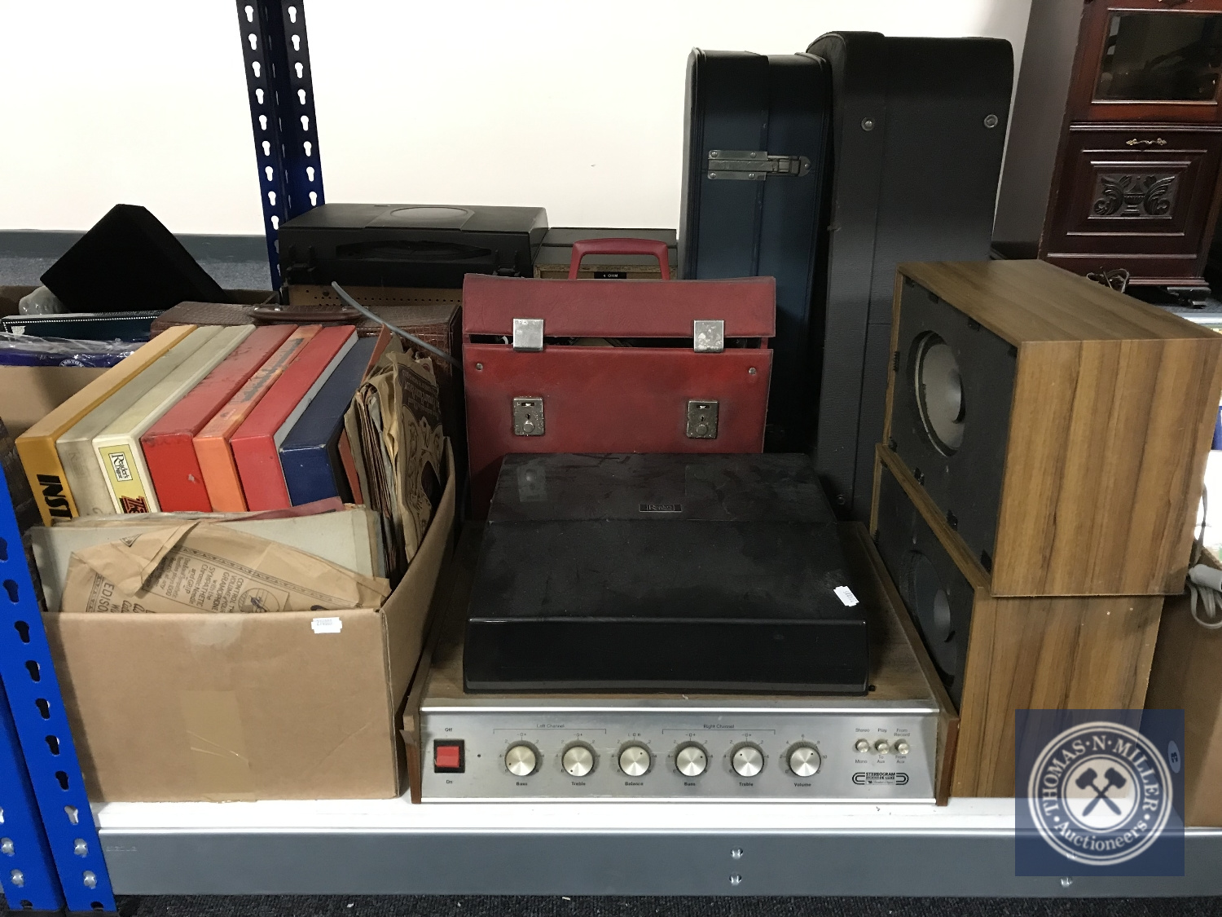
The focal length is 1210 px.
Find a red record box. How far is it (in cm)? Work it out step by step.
Pixel: (613, 384)
Endpoints: (466, 379), (771, 354)
Apparent size = √((771 - 466)² + (379 - 354)²) = 306 px
True size ≈ 33.9 cm
Depth = focal length × true size / apparent size = 1210 × 33.9 / 306 = 134.0 cm
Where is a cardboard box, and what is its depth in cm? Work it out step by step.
Pixel: (246, 694)
Endpoints: (73, 728), (415, 665)
Apparent size = √((415 - 73)² + (728 - 665)²) = 348 px
True size ≈ 30.7 cm
Depth = focal length × true size / apparent size = 1210 × 30.7 / 348 = 106.7 cm
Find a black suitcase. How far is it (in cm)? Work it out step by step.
Pixel: (898, 212)
Endpoints: (832, 501), (935, 39)
Apparent size = √((935 - 832)² + (501 - 39)²) = 473 px
True size ≈ 51.6 cm
Depth = focal length × true size / apparent size = 1210 × 51.6 / 473 = 132.0 cm
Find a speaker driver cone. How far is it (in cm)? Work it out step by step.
Pixel: (934, 615)
Endpoints: (916, 552), (951, 682)
Apparent size = √((951 - 916)² + (682 - 552)²) = 135 px
True size ≈ 13.0 cm
Depth = focal length × true size / apparent size = 1210 × 13.0 / 135 = 116.5 cm
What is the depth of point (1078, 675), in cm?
107.5
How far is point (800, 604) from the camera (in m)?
1.095
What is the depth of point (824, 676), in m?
1.093
